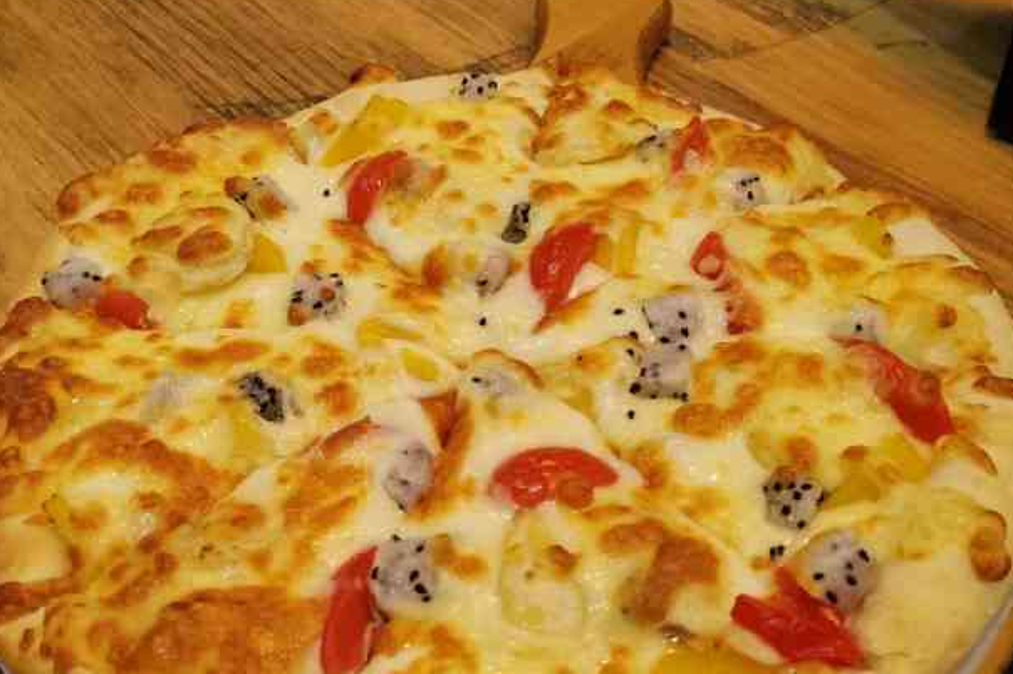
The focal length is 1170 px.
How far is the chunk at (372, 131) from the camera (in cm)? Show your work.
Endpoints: (398, 97), (329, 167)
True size: about 3.1 cm
Size in the image = sqrt((398 - 329)^2 + (167 - 97)^2) = 98 px
Depth = focal length * true size / size in the image = 1170 * 3.1 / 98 = 37.0 cm
